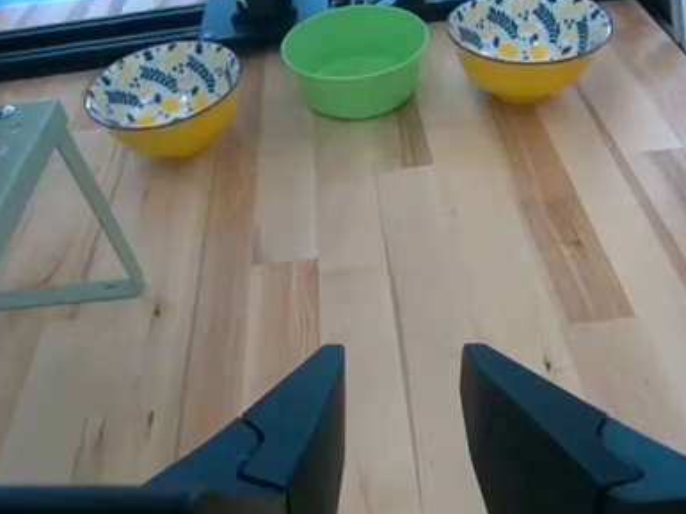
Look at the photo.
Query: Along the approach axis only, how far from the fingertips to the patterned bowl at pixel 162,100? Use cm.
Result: The axial distance from the jaws to the patterned bowl at pixel 162,100 is 41.0 cm.
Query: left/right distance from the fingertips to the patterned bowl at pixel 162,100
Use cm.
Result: Seen from the wrist camera, the patterned bowl at pixel 162,100 is offset from the fingertips by 17.4 cm to the left.
